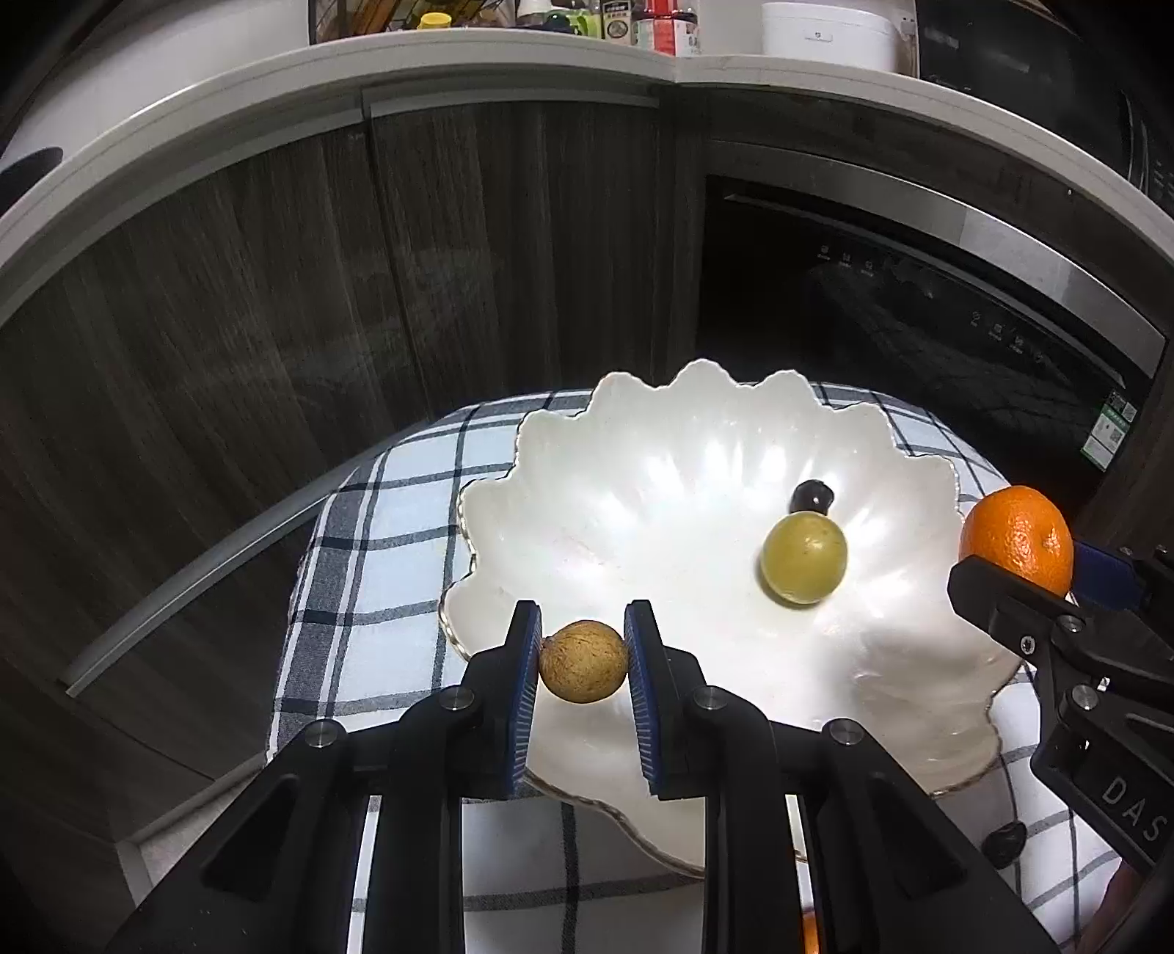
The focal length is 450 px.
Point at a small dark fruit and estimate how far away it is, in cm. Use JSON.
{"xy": [811, 497], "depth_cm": 25.1}
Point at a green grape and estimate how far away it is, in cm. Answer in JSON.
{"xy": [803, 557], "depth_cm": 20.2}
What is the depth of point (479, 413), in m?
0.368
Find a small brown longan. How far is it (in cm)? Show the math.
Position in the image: (582, 660)
Edges: (545, 686), (623, 639)
Apparent span = √((623 − 545)² + (686 − 639)²) = 91 px
Real span ≈ 2.2 cm
Distance from the camera = focal length × real span / apparent span = 450 × 2.2 / 91 = 10.9 cm
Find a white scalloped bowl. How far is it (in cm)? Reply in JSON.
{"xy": [660, 470], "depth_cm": 28.0}
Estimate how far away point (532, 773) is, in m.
0.118
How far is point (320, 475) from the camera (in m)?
0.393
